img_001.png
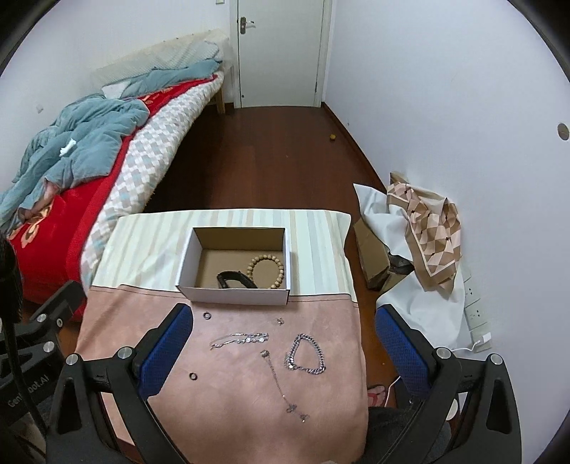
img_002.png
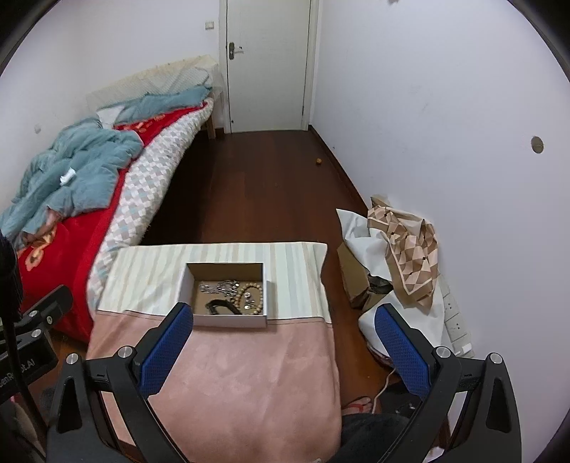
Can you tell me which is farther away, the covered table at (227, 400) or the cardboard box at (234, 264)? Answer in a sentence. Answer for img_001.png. Between the cardboard box at (234, 264) and the covered table at (227, 400), the one that lies farther from the camera is the cardboard box.
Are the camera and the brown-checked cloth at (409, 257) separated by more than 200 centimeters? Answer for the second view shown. No
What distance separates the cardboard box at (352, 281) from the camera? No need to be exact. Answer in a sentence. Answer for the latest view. The cardboard box at (352, 281) appears at a camera distance of 87 centimeters.
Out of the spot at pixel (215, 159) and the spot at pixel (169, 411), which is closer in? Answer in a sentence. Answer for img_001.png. Checking the spot at pixel (215, 159) against the spot at pixel (169, 411), the one with less depth is the spot at pixel (169, 411).
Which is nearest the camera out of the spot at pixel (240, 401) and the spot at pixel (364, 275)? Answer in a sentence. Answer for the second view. For the spot at pixel (240, 401) versus the spot at pixel (364, 275), closer to the camera is the spot at pixel (240, 401).
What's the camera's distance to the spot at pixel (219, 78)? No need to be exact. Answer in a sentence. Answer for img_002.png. The photo places the spot at pixel (219, 78) at a depth of 163 centimeters.
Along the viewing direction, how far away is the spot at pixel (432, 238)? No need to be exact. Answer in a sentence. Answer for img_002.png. Measured from the camera, the spot at pixel (432, 238) is 71 centimeters away.
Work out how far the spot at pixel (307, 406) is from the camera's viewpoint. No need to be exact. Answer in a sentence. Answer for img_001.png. From where the picture was taken, the spot at pixel (307, 406) is about 27 centimeters away.
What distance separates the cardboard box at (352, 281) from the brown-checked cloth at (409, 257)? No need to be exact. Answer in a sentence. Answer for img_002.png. Taking depth into account, the cardboard box at (352, 281) and the brown-checked cloth at (409, 257) are 26 centimeters apart.
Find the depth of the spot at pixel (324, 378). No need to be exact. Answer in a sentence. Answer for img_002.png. The photo places the spot at pixel (324, 378) at a depth of 37 centimeters.
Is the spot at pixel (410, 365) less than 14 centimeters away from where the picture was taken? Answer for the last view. Yes
